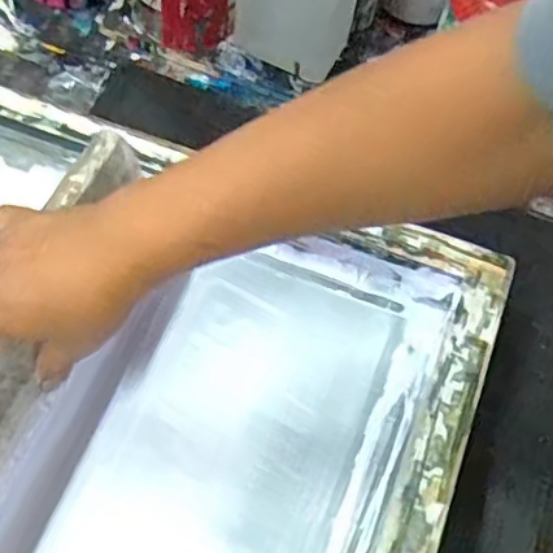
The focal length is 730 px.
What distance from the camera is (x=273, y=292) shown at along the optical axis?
55.8cm

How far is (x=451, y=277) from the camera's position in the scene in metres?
0.528

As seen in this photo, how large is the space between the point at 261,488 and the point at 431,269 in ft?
0.633

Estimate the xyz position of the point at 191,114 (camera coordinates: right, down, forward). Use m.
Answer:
(-0.078, -0.149, 0.655)

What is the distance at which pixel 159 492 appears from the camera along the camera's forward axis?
0.501m

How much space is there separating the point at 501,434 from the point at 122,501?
0.861 feet

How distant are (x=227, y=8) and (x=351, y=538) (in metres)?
0.444

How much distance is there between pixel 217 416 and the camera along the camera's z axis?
0.518 metres

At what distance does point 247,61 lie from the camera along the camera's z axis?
0.670m

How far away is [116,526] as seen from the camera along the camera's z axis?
494mm

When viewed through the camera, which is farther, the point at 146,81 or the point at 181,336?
the point at 146,81

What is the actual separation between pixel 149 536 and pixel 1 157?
33.4 centimetres

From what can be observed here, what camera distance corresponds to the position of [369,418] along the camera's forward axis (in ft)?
1.698

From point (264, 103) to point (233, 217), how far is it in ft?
1.084

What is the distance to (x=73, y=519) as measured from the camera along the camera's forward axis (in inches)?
19.48

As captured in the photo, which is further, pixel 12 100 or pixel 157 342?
pixel 12 100

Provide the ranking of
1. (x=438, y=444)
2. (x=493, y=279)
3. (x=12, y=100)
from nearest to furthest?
(x=438, y=444), (x=493, y=279), (x=12, y=100)

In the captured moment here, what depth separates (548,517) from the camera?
51.3 cm

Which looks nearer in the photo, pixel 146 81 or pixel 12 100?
pixel 12 100

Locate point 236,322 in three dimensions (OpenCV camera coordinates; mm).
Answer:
(-30, 34, 546)

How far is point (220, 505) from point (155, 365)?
0.106 meters

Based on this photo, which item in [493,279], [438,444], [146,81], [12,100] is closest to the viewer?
[438,444]

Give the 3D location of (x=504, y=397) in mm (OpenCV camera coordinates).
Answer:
(161, 85, 534)
